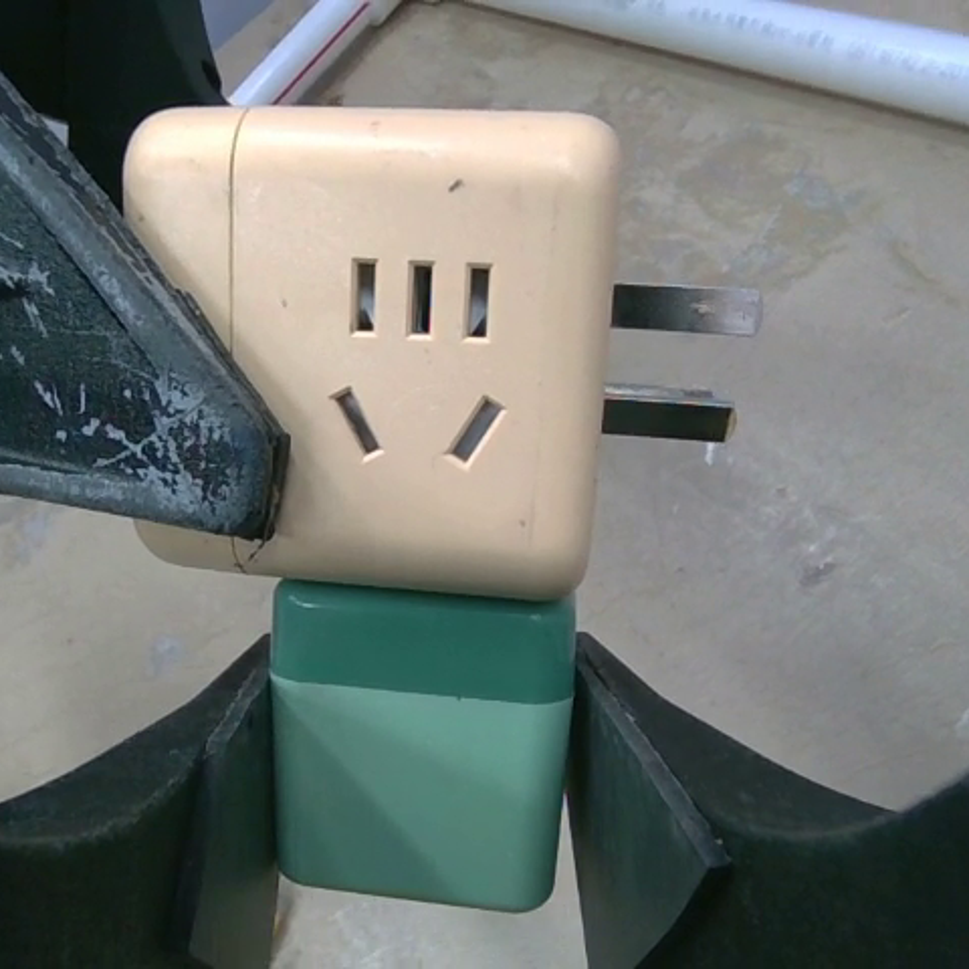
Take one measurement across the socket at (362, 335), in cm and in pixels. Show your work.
Real span ≈ 5.4 cm
Endpoints: (349, 581), (374, 109)
Apparent span = √((374 - 349)² + (581 - 109)²) = 473 px
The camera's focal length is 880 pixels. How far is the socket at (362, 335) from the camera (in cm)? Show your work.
Distance from the camera = focal length · real span / apparent span = 880 · 5.4 / 473 = 10.0 cm
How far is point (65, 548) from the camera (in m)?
0.383
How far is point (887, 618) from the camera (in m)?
0.242
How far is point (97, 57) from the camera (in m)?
0.161
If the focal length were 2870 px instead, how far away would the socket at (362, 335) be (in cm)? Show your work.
Distance from the camera = focal length · real span / apparent span = 2870 · 5.4 / 473 = 32.8 cm
